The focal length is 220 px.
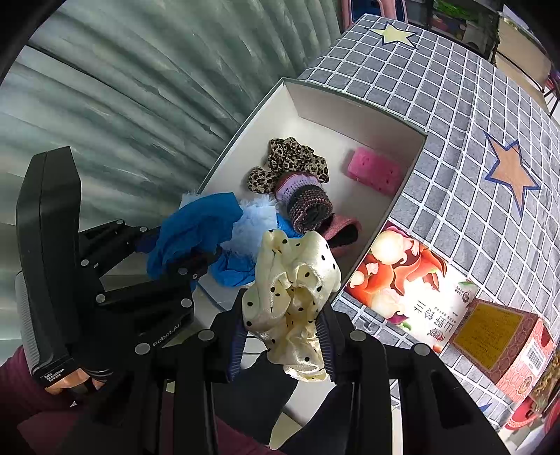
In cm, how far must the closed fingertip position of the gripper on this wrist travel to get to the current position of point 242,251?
13.8

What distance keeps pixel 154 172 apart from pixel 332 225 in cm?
58.8

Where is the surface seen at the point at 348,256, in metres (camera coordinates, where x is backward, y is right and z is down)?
(-0.237, 0.075, 0.020)

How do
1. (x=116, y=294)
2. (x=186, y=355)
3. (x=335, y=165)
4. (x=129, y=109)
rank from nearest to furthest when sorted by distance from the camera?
(x=186, y=355)
(x=116, y=294)
(x=335, y=165)
(x=129, y=109)

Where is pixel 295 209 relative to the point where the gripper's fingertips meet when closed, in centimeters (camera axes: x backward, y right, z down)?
(-11.6, 1.4, -7.1)

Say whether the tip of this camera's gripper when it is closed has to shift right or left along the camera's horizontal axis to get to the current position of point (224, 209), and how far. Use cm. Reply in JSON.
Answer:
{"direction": "left", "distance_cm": 4.2}

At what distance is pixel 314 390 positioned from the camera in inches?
29.90

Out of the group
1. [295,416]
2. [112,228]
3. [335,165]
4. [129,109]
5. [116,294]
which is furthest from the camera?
[295,416]

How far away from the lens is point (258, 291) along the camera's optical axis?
10.5 cm

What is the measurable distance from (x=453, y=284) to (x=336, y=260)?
14.4cm

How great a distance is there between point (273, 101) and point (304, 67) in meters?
0.89

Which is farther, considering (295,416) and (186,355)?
(295,416)

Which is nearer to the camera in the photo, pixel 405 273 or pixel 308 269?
pixel 308 269

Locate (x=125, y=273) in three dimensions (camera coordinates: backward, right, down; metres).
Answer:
(-0.639, -0.579, 0.127)

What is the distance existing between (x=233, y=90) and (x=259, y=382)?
869mm

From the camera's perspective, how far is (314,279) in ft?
0.34

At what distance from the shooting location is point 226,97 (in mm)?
644

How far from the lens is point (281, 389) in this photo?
1.189 feet

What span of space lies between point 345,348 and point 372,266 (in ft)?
0.50

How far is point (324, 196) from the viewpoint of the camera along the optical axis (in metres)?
0.24

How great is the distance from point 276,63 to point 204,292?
0.93 metres

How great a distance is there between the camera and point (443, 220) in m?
0.24

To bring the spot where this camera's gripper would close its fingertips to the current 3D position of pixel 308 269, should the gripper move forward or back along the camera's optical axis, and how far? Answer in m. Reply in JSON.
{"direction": "back", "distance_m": 0.026}

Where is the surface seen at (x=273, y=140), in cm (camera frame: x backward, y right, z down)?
(-29.2, -1.3, -14.4)

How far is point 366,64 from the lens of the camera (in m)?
0.29

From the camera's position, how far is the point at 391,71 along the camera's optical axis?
0.28 meters

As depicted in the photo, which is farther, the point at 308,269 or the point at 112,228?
the point at 112,228
